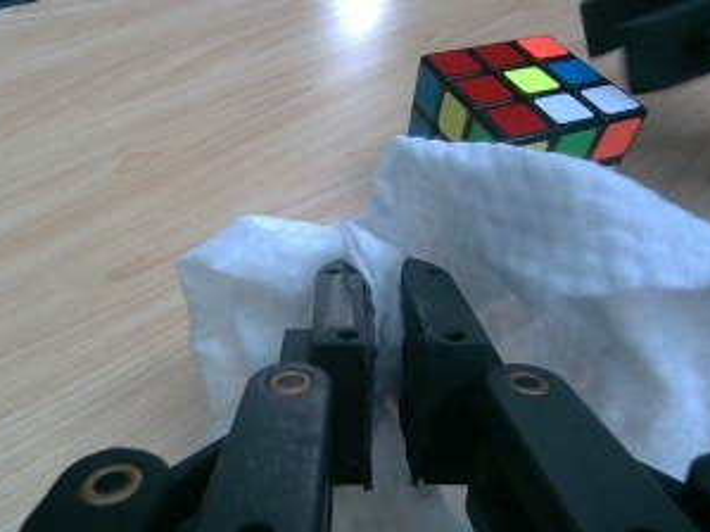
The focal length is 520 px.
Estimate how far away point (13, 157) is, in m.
0.231
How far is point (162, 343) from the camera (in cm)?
17.1
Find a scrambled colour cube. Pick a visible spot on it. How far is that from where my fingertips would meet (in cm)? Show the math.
Where the fingertips would meet: pixel (374, 319), depth ≈ 11.4 cm
Scrambled colour cube: pixel (525, 100), depth ≈ 16.5 cm
Forward = object depth - fingertip depth = 16.5 - 11.4 = 5.1 cm
Right of the fingertips ≈ 5.3 cm
Down from the fingertips ≈ -6.7 cm
Total distance = sqrt(forward^2 + right^2 + down^2) = sqrt(5.1^2 + 5.3^2 + (-6.7)^2) = 9.9 cm
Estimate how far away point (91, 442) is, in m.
0.149
